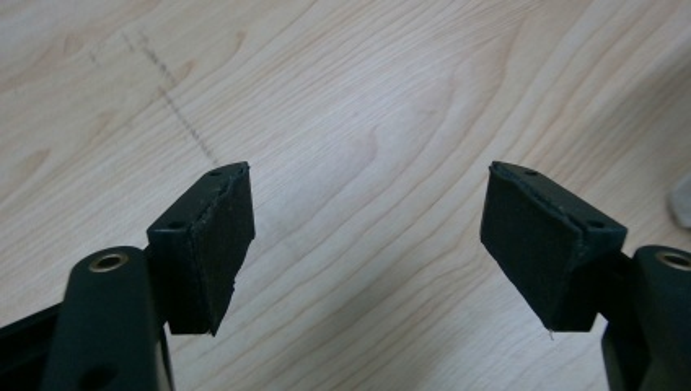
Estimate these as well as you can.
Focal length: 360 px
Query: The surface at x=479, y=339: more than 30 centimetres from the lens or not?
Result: Nope
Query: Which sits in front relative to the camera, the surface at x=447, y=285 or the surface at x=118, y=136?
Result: surface at x=447, y=285
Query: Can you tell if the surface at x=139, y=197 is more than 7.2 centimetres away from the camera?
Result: Yep
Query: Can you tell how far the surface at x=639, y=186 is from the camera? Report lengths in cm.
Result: 15.6
